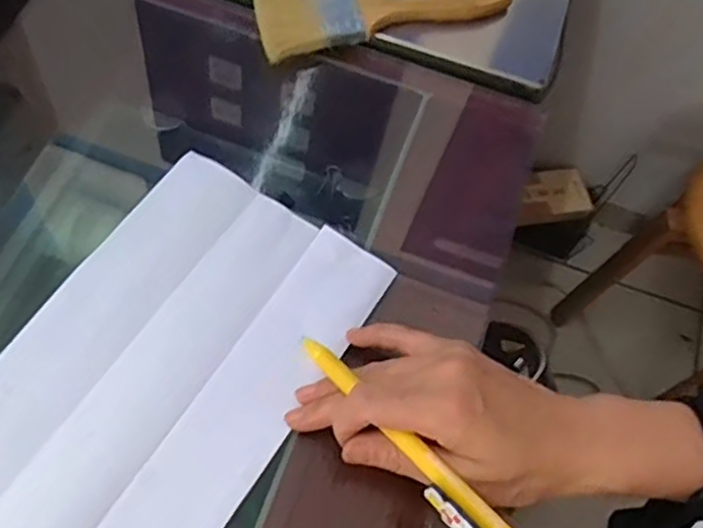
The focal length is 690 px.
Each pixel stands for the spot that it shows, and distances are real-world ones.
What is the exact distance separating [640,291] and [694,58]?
53.5cm

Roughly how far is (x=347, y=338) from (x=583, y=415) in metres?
0.127

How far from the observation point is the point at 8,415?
34.8 cm

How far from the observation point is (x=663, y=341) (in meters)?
1.518

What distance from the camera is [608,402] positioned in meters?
0.357

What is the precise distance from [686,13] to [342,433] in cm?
106.4

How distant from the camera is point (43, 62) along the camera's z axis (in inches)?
67.06

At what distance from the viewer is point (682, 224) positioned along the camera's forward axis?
1.106 metres

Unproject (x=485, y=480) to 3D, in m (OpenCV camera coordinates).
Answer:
(0.061, 0.100, 0.323)

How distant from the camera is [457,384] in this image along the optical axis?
1.061 feet

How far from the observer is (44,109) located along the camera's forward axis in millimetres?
1790

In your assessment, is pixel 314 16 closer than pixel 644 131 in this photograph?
Yes

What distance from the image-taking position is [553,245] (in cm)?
150.1

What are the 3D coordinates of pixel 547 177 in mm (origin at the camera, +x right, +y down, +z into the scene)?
(396, -175, 1456)

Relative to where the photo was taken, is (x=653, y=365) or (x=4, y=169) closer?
(x=653, y=365)

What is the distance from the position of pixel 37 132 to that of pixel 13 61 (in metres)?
0.213

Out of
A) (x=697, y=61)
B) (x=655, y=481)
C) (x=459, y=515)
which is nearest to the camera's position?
(x=459, y=515)

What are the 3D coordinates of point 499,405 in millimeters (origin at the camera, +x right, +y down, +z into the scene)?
(68, 66, 328)

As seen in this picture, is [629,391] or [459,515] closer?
[459,515]

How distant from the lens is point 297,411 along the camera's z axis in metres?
0.367

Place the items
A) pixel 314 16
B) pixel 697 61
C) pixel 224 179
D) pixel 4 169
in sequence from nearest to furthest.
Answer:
pixel 224 179 < pixel 314 16 < pixel 697 61 < pixel 4 169

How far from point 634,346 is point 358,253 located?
1.258 m

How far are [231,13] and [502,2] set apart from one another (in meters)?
0.194
